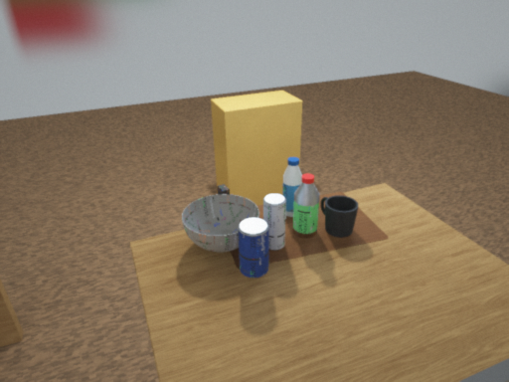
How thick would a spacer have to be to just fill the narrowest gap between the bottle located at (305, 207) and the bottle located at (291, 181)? 44 millimetres
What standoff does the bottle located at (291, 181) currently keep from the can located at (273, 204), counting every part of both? 112 millimetres
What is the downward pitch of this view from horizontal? 29°
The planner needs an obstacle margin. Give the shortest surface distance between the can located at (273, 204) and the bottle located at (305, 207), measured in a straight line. 43 millimetres
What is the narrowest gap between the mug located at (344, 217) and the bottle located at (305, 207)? 17 millimetres
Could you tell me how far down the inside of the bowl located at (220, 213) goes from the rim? 81 millimetres
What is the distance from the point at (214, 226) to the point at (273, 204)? 211 millimetres
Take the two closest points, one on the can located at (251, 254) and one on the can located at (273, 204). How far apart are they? 45 millimetres
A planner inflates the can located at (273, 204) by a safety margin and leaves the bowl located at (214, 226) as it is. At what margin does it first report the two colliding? 10 millimetres
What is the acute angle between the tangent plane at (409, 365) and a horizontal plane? 0°
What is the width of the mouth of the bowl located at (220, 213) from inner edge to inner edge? 184 millimetres
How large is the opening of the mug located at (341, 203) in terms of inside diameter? 74 millimetres
